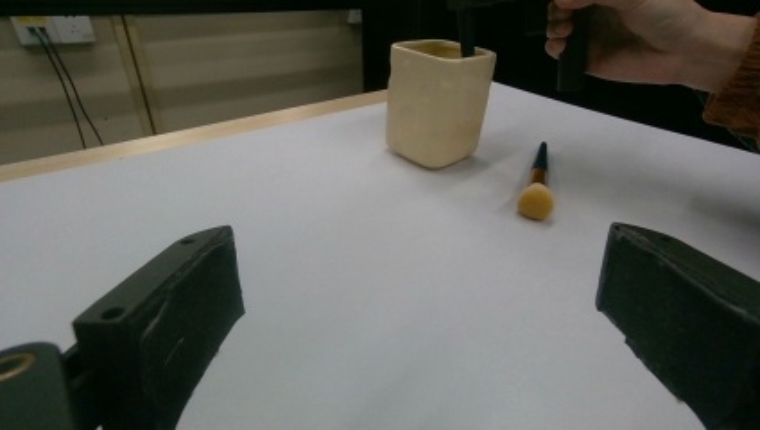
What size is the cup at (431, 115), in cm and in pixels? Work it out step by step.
Physical span ≈ 13.5 cm
Endpoints: (423, 165), (445, 41)
Span in pixels = sqrt((445 - 423)^2 + (165 - 41)^2) = 126 px
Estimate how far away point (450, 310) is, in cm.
23.7
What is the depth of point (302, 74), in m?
1.659
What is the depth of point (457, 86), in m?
0.344
